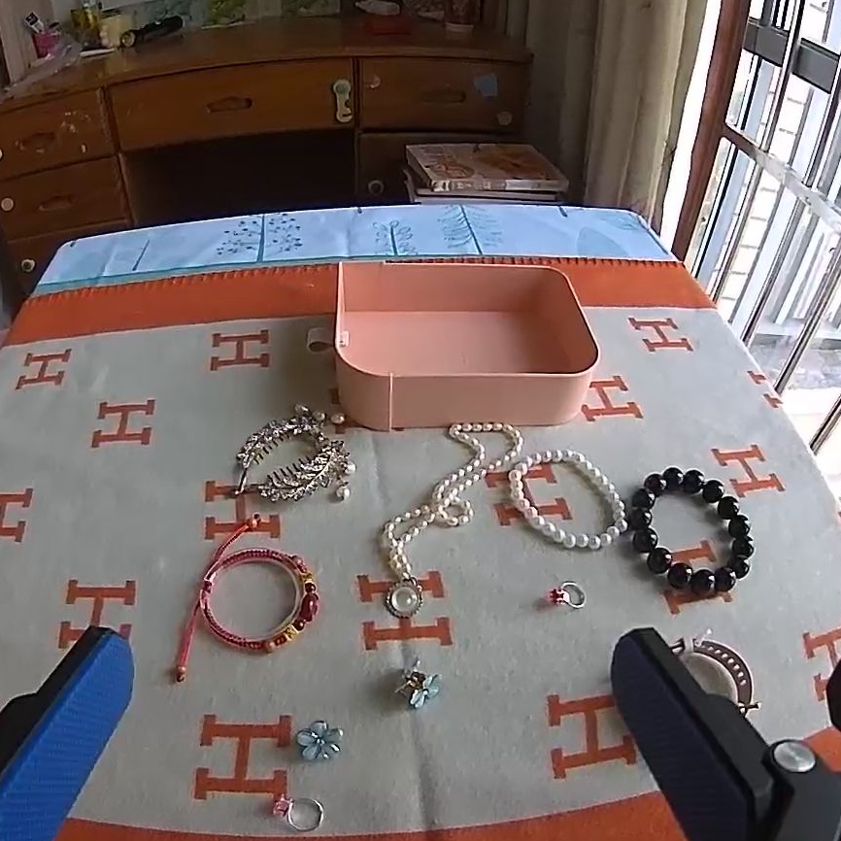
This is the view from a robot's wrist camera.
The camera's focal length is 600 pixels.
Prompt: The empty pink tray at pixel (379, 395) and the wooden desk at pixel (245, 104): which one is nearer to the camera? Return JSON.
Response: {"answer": "empty pink tray"}

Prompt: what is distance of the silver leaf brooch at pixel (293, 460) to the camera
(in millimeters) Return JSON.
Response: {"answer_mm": 382}

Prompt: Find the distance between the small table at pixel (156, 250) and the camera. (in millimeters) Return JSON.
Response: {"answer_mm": 563}

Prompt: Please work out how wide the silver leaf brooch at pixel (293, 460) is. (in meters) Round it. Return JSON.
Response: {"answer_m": 0.07}

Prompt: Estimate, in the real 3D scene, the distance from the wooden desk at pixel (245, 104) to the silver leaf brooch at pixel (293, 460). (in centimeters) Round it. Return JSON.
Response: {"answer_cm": 95}

